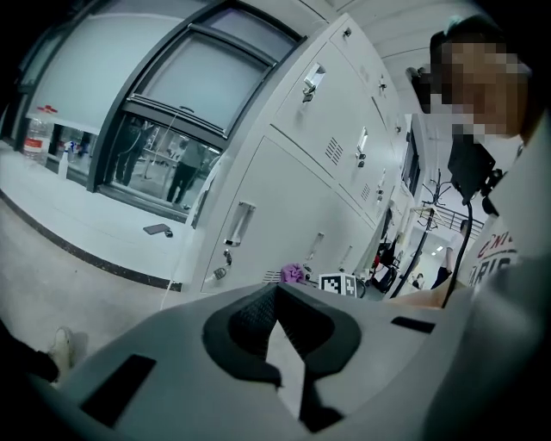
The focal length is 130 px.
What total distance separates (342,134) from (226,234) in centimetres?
45.1

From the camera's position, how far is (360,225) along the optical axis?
598 millimetres

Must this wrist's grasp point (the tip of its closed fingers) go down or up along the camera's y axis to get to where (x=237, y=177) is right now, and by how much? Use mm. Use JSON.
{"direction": "up", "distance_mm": 142}

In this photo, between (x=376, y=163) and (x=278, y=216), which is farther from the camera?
(x=376, y=163)

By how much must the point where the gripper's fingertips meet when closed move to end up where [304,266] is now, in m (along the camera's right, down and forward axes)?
(0.096, 0.125, 0.363)

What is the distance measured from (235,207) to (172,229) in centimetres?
75.9

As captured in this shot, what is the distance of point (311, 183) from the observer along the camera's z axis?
350 mm

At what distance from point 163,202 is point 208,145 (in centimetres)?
57.3

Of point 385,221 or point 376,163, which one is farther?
point 385,221

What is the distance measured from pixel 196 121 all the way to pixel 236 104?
320 millimetres

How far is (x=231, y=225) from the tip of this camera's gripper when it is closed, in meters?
0.211

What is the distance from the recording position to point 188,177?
862 mm

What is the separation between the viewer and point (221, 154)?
2.884ft

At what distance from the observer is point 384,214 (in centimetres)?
115.2

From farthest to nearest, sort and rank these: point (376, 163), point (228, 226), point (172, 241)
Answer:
point (172, 241)
point (376, 163)
point (228, 226)

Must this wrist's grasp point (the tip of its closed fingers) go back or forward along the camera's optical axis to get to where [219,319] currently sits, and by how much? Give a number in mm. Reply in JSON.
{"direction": "back", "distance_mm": 56}

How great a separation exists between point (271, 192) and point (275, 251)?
6.88 inches

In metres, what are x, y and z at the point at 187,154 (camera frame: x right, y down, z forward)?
(-0.662, -0.482, 0.788)

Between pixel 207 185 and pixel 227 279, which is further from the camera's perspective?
pixel 207 185

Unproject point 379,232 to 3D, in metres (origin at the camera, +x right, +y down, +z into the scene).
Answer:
(1.048, 0.135, 1.131)

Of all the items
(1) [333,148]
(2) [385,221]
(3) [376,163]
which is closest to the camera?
(1) [333,148]

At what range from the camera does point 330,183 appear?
38.8 cm

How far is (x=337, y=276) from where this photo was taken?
0.942 ft

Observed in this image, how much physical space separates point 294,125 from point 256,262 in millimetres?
371

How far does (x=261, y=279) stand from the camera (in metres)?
0.388

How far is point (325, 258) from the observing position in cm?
53.1

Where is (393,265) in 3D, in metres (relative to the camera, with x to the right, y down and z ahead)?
(2.062, 0.813, 1.769)
